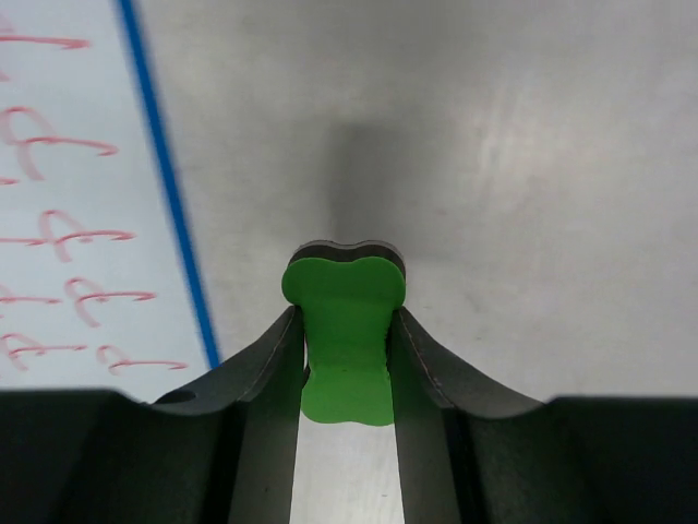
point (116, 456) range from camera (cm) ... 4
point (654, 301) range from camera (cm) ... 18
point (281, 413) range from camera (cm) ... 10
